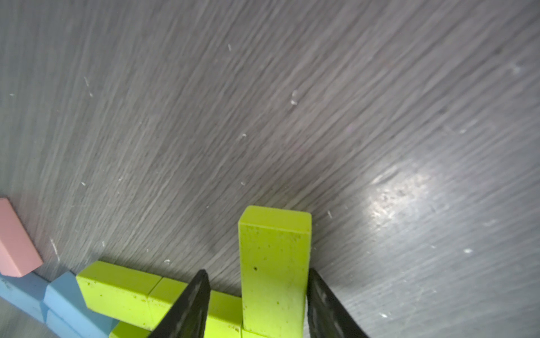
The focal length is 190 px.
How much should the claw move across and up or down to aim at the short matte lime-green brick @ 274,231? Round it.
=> Move 0.00 metres to the right and 0.04 metres up.
